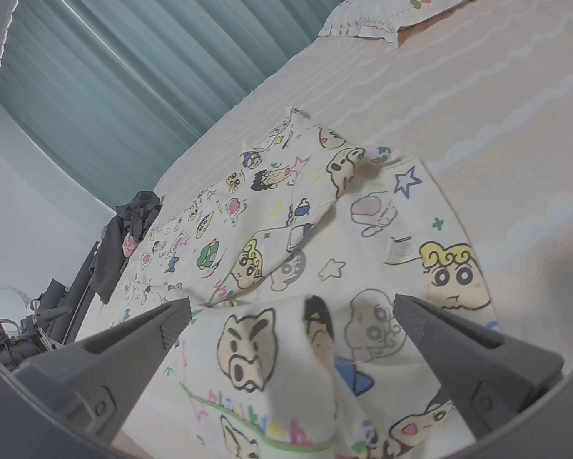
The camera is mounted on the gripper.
Of point (378, 167) and point (392, 8), the shallower in depth is point (378, 167).
Point (392, 8) lies at a distance from point (137, 179) of about two hundred thirty-six centimetres.
Point (413, 300) lies at roughly eight centimetres from the camera.
